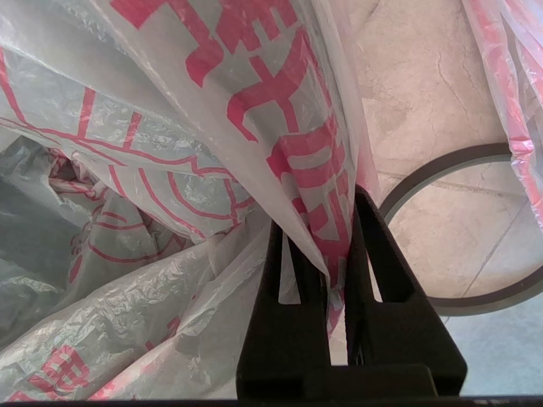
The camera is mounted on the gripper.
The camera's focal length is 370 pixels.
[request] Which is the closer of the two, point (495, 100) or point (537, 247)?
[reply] point (495, 100)
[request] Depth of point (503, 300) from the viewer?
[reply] 47.3 centimeters
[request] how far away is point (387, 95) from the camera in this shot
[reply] 33.1 centimeters
